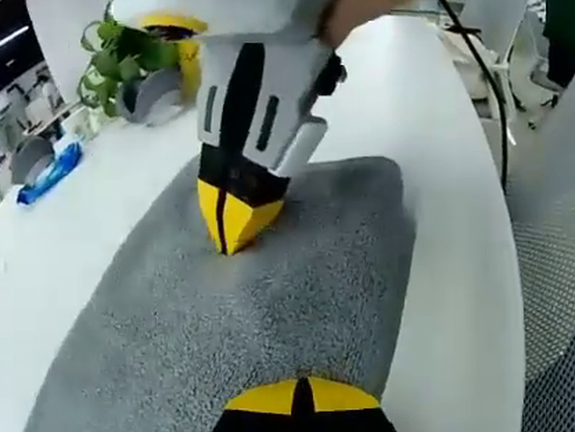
Give an estimate of the distance between pixel (498, 223) and pixel (520, 245). Answer in inches. Roughly is fine. Digits only.
1
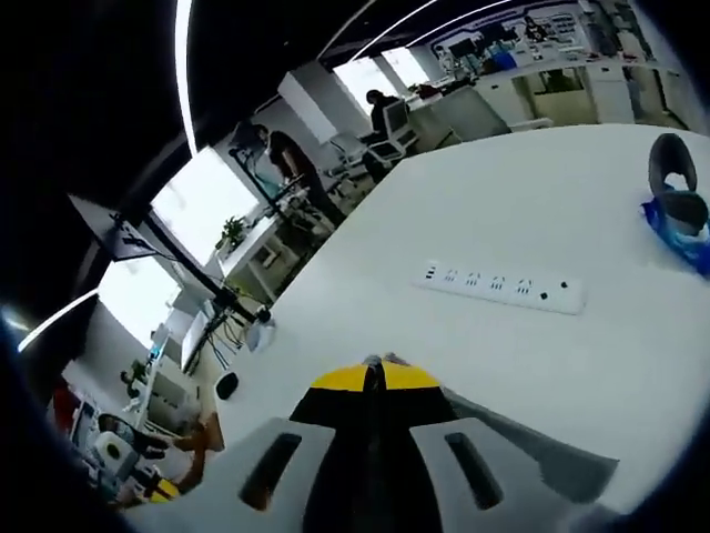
Give an estimate of the distance between pixel (336, 243) and pixel (310, 104). Answer in inches. Roughly is fine. Digits only.
156
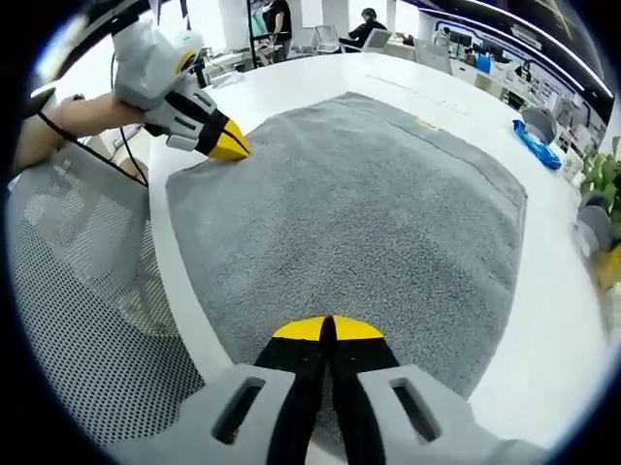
Give an estimate of the distance between pixel (165, 108) and pixel (242, 334). Answer in inches. Roughly is fine. Digits only.
8
